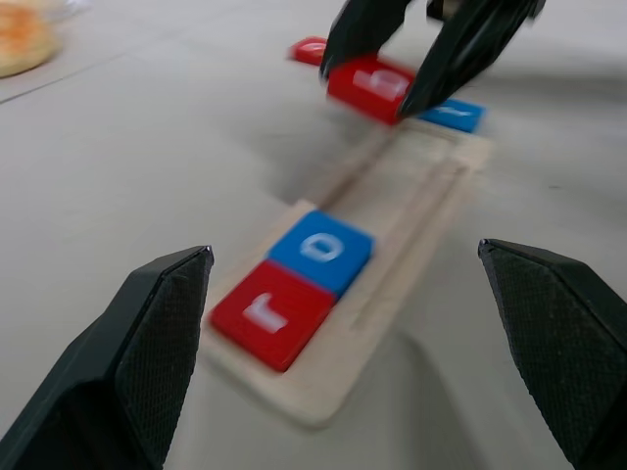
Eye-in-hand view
the spot at 598,431 distance from viewpoint: 6 centimeters
deeper object, the spot at 312,384 vs the spot at 356,254: The spot at 356,254
the spot at 444,377 distance from viewpoint: 12 centimeters
depth reading for the spot at 270,417: 11 centimeters
estimated 3D distance, the spot at 598,431 to the spot at 356,254: 9 centimeters
distance camera to the spot at 331,354: 12 centimeters
